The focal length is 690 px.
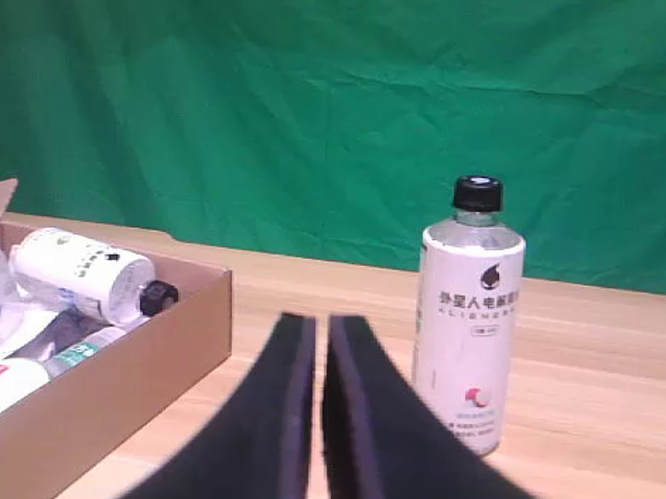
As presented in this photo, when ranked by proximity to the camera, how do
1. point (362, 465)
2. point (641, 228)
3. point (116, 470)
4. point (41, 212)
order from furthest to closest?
1. point (41, 212)
2. point (641, 228)
3. point (116, 470)
4. point (362, 465)

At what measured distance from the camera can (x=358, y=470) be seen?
0.248 ft

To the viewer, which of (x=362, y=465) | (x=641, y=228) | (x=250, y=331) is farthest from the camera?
(x=641, y=228)

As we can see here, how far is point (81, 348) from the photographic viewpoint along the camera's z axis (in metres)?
0.483

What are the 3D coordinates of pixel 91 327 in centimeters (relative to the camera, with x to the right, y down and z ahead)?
(-19.6, 6.3, 56.8)

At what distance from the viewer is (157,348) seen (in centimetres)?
50.0

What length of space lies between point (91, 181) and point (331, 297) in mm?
619

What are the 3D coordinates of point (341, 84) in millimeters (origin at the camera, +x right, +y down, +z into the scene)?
(12, -234, 972)

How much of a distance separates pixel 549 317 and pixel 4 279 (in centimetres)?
49.8

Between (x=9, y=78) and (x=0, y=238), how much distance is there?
23.32 inches

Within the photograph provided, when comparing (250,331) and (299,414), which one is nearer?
(299,414)

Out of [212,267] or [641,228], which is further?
[641,228]

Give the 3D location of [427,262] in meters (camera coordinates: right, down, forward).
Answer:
(0.062, 0.008, 0.455)

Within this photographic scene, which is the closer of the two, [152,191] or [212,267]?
[212,267]

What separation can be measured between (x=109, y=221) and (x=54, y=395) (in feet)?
2.639

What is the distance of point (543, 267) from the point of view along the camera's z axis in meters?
0.968

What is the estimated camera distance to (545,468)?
479 mm

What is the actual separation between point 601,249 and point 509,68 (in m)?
0.269

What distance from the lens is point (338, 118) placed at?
38.88 inches

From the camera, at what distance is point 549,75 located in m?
0.885

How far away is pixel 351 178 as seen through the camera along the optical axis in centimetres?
100.7

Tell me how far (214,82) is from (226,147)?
100 mm

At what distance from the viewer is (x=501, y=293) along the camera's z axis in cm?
44.3
